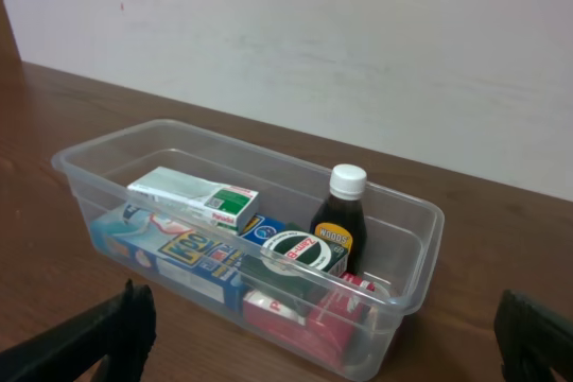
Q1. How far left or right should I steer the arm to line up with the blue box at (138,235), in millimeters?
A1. It comes to 171 millimeters left.

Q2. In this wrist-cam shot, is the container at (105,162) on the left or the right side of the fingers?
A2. The answer is left.

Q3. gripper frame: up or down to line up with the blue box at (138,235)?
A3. It's down in the gripper's frame.

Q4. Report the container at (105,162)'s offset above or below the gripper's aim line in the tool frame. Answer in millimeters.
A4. You'd move 44 millimeters down.

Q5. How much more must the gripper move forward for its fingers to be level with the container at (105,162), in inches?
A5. I'd say 9.5 inches.

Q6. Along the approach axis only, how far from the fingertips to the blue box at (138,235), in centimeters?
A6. 19.4 centimeters from the fingertips.

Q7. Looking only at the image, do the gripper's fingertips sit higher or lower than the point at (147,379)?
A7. The gripper's fingertips are higher in the image.

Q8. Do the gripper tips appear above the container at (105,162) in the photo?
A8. No.

